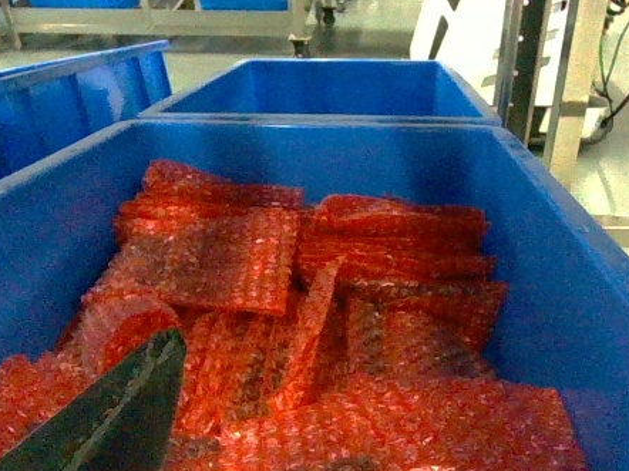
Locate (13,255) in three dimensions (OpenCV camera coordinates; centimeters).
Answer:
(-17.8, 1.2, 35.3)

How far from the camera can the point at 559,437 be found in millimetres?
250

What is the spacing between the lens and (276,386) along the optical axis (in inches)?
12.20

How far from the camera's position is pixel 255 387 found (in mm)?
313

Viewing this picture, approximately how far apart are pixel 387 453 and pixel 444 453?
0.079 ft

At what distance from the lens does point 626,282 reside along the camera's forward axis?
22.7 centimetres

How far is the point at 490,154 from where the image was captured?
0.484 meters

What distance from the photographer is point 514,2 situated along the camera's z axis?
718 mm

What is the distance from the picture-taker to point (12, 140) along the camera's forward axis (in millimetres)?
592

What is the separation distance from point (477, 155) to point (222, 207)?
0.755 feet

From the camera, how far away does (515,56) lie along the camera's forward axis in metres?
0.746

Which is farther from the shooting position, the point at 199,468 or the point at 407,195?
the point at 407,195

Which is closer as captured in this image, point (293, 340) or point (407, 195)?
point (293, 340)

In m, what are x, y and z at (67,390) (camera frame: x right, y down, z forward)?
(-0.126, 0.080, 0.304)

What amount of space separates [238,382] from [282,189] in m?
0.222

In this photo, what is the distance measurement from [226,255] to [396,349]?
0.460 feet

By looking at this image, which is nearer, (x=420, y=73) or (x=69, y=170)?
(x=69, y=170)

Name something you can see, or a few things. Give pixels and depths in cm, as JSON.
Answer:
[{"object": "red-filled bin", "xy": [323, 340], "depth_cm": 33.5}]
